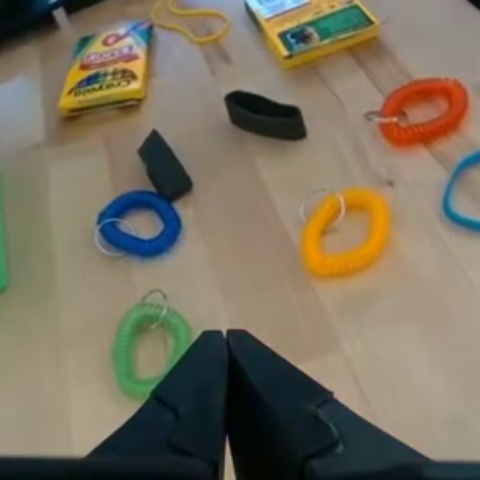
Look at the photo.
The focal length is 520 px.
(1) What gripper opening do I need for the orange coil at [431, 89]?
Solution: Close to 55 mm.
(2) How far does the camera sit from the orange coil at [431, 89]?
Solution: It's about 321 mm away.
